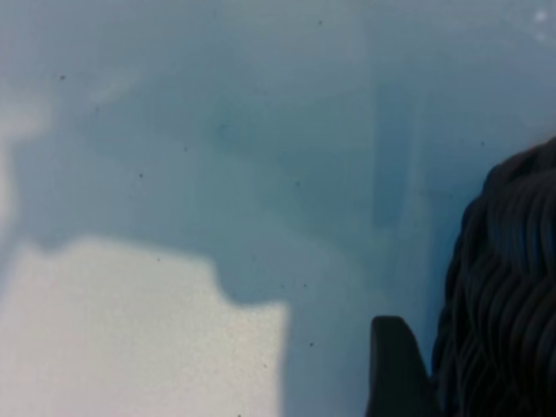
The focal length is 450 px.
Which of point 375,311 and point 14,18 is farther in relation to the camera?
point 375,311

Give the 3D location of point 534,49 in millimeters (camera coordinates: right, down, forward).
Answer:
(83, -49, 149)

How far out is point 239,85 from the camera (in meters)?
0.142

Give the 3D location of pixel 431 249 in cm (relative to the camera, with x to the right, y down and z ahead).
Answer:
(5.3, 1.9, 16.2)

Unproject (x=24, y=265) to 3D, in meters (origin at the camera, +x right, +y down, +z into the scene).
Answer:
(-0.085, 0.022, 0.149)

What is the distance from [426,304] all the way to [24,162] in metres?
0.144

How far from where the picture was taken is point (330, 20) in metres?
0.140

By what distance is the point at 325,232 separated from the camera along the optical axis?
0.157m

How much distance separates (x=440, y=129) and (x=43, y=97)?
127 millimetres

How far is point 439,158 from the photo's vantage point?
15.5cm

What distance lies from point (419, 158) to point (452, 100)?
0.86 inches

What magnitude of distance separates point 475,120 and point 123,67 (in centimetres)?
11.5

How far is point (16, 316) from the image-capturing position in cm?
15.3

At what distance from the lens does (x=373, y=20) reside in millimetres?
142

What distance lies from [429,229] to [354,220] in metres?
0.027

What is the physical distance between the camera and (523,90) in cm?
15.2

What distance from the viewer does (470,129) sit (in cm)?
15.3

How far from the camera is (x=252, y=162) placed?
0.149 metres

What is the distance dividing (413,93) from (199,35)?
7.1 cm
